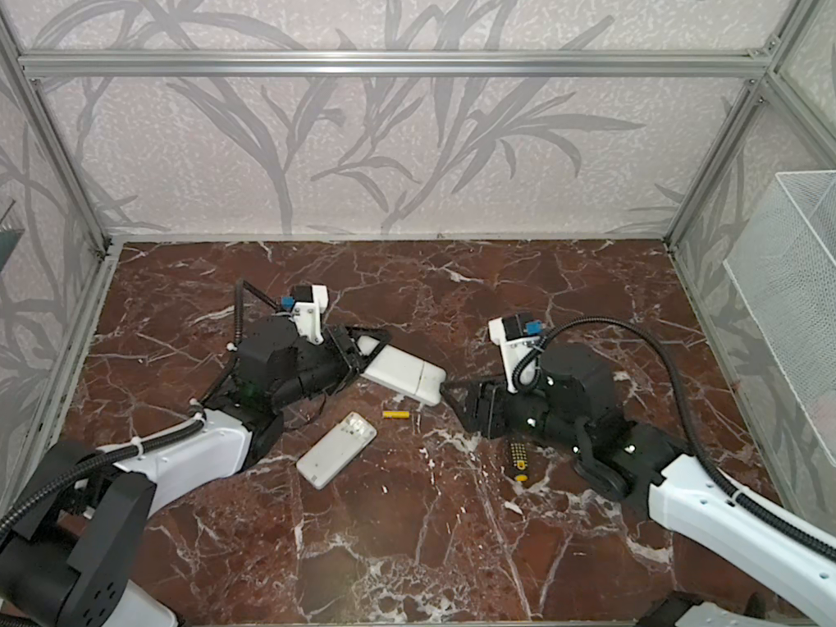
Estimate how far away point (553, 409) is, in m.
0.643
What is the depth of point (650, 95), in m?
1.052
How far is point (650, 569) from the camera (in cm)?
83.9
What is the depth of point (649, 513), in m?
0.577
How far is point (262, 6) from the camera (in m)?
0.923
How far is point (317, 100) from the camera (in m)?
1.050
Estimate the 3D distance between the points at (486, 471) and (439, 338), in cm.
25.8
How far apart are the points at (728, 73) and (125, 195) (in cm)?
111.3
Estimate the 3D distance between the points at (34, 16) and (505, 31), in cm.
73.3
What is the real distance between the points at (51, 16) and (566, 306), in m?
1.002
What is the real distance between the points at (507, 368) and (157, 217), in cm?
83.8
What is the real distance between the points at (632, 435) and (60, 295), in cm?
102.0
